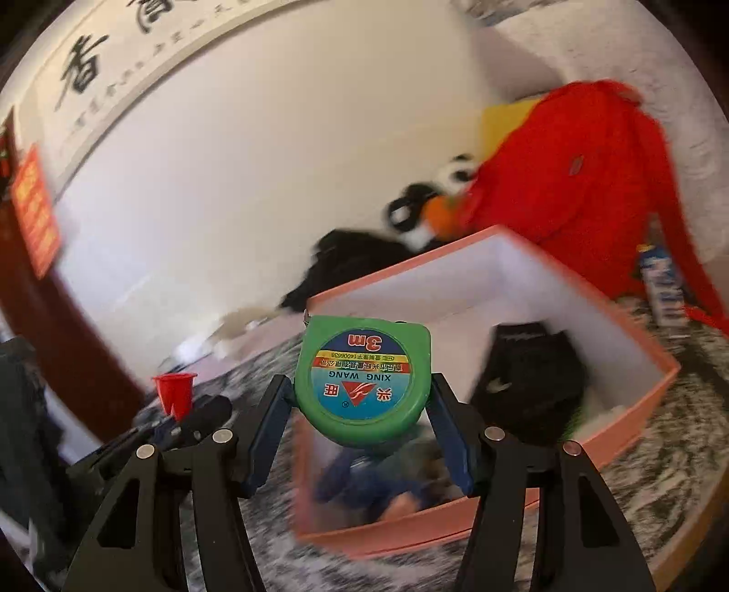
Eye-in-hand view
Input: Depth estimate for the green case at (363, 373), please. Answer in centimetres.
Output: 10.5 centimetres.
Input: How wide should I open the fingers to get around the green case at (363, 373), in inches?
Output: 2.1 inches.
